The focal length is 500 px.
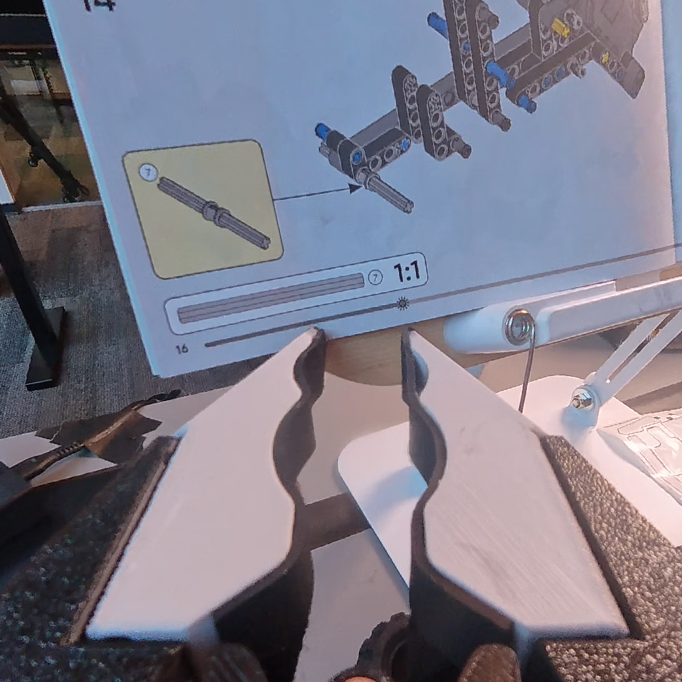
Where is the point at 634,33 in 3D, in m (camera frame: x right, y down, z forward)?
(0.095, -0.097, 0.166)

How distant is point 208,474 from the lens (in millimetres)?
87

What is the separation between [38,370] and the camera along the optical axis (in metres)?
1.684

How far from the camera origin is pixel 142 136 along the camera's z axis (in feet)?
0.457

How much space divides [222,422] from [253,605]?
1.65 inches

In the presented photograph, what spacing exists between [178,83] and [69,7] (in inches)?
1.08

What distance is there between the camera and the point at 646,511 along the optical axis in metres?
0.283

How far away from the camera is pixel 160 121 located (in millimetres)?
140

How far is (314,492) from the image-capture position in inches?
12.38

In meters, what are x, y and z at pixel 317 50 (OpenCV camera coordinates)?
(-0.005, -0.077, 0.145)

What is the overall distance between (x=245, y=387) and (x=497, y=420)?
0.054 m

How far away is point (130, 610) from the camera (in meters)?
0.064

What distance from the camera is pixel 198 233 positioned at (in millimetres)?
143

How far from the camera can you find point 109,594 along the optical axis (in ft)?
0.218

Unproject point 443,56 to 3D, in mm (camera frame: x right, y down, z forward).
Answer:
(30, -80, 152)
